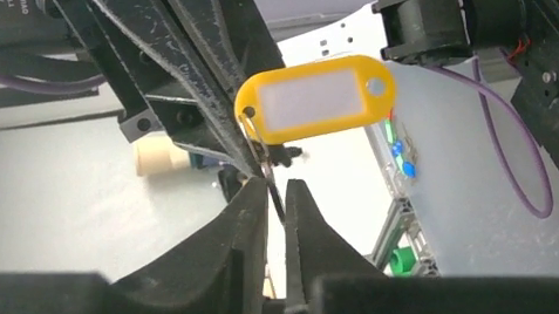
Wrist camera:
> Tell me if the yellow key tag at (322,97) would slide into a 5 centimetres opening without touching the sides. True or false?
true
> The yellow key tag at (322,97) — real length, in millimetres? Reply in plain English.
Judging from the image, the yellow key tag at (322,97) is about 48 millimetres long.
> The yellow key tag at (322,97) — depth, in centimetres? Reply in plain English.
The range from the camera to the yellow key tag at (322,97) is 14.9 centimetres.
